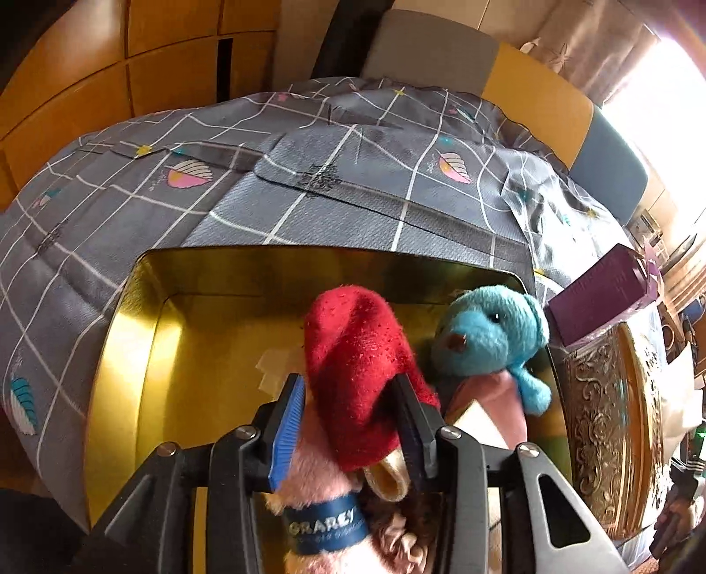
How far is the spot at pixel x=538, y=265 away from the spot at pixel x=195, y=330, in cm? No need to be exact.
39 cm
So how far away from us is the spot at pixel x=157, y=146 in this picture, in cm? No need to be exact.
Somewhere near 29 cm.
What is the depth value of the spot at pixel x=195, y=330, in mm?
I'd say 173 mm.
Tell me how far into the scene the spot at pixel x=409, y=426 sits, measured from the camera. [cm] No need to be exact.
That's 8 cm.
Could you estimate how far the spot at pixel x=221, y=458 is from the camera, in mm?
Looks like 61 mm.
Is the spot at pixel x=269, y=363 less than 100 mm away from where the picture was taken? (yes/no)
no
